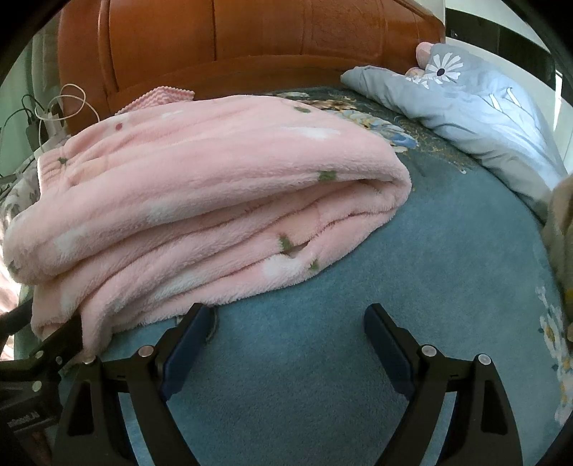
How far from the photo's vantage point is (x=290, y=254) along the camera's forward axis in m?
0.123

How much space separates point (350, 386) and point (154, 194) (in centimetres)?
12.5

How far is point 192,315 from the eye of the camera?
9.3cm

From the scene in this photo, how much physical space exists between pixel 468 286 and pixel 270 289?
0.494 feet

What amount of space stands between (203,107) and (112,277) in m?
0.176

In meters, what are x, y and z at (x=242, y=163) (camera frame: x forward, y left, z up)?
(0.086, 0.018, 0.034)

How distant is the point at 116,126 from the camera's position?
0.140 metres

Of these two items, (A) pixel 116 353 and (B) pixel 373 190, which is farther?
(B) pixel 373 190

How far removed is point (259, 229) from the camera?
114 millimetres

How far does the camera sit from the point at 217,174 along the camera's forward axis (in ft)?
0.272

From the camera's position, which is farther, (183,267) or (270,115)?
(270,115)

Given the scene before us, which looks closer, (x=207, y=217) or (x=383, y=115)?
(x=207, y=217)

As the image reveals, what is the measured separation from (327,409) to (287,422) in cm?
2.0

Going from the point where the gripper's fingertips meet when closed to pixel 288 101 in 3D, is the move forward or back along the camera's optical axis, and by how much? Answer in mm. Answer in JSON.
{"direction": "forward", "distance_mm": 38}

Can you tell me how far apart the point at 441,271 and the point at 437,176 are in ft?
0.549

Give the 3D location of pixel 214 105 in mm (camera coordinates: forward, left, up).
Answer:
(172, 68, 135)

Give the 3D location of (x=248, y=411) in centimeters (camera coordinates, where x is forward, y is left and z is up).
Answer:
(8.1, 1.7, -7.9)

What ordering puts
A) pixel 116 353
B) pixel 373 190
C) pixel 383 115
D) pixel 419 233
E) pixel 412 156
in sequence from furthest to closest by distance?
pixel 383 115, pixel 412 156, pixel 419 233, pixel 373 190, pixel 116 353

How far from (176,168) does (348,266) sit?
11.5 centimetres

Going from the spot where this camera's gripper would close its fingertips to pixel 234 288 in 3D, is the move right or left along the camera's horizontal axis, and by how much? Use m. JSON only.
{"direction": "left", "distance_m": 0.028}

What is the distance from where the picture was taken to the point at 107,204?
6.8 cm

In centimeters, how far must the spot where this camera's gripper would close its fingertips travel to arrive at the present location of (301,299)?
1.1

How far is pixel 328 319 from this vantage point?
115 mm

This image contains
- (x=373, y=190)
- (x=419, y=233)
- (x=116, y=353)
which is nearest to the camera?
(x=116, y=353)

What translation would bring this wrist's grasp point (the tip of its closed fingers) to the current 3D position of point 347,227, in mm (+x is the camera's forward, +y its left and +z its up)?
(5, -39, 48)

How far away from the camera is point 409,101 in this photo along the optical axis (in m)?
0.365

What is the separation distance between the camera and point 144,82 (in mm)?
334
